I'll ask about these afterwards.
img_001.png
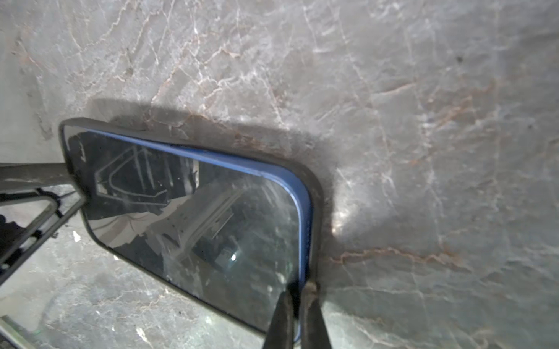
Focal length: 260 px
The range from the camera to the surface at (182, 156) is 10.8 cm.
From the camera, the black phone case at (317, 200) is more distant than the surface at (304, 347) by 2.3 cm.
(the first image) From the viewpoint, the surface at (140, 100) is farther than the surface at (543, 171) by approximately 7.2 cm.
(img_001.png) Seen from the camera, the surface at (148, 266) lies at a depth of 14.7 cm.
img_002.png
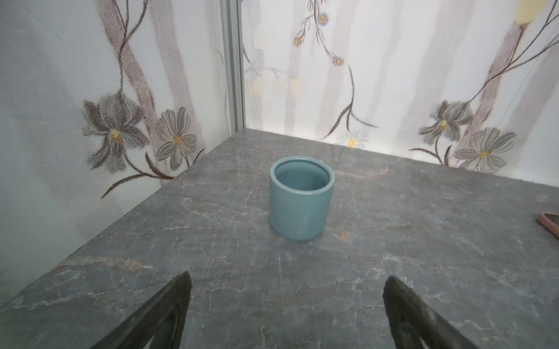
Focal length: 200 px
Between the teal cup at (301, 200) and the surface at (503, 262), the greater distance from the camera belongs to the surface at (503, 262).
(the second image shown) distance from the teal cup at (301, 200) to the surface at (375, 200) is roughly 17.7 cm
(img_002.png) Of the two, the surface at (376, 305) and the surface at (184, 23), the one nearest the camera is the surface at (376, 305).
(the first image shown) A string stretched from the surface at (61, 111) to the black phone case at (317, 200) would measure 18.2 cm.
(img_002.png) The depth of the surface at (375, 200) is 31.7 cm.
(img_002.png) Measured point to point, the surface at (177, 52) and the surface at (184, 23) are 5.0 cm apart.
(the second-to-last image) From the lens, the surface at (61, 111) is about 17.6 cm away.
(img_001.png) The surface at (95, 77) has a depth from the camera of 14.8 cm.
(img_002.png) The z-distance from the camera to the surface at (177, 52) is 33.8 cm.
